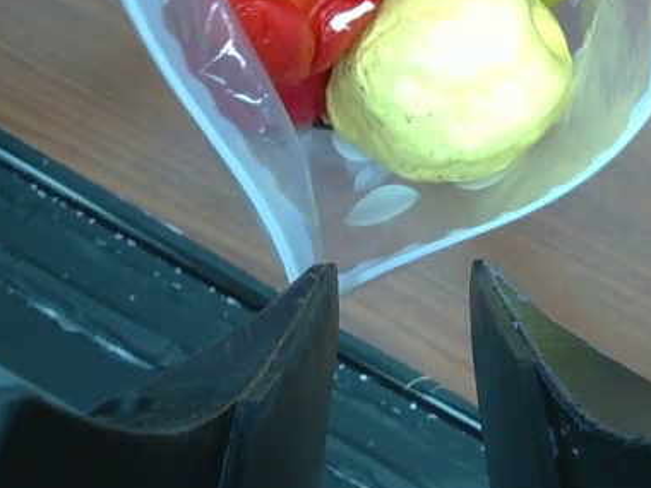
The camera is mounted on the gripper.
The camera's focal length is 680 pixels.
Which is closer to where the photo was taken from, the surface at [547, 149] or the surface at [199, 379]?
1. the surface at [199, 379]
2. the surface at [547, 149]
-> 1
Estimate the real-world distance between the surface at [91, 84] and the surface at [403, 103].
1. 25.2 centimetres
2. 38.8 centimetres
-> 1
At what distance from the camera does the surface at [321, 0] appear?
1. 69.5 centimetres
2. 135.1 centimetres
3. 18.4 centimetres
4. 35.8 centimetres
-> 3
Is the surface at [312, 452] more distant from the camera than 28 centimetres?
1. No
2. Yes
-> 1
